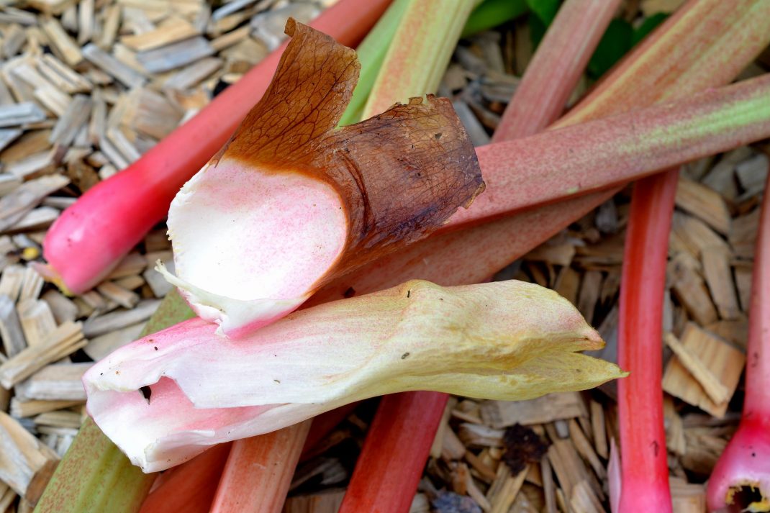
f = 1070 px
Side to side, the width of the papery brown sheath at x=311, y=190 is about 7.5 cm.
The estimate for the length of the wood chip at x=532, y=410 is 5.3 cm.
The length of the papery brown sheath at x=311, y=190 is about 12.9 cm.
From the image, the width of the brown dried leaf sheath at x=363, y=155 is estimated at 8.2 cm.
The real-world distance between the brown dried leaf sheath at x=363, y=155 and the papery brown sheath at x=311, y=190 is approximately 2.6 cm.
